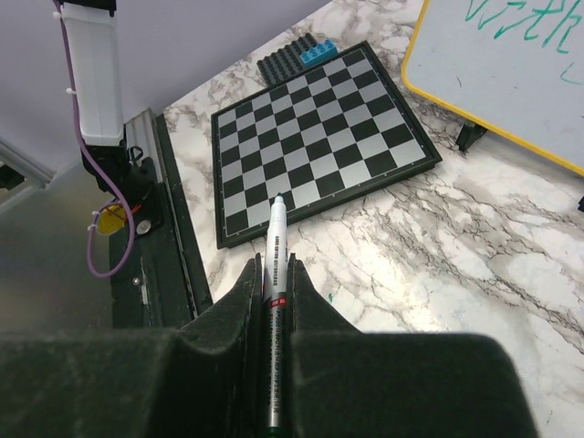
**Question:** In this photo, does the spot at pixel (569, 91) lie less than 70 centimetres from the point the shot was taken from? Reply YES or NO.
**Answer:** YES

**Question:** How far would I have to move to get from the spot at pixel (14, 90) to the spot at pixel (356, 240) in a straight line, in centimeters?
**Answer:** Around 76 centimetres

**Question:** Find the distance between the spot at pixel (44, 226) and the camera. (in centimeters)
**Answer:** Around 75 centimetres

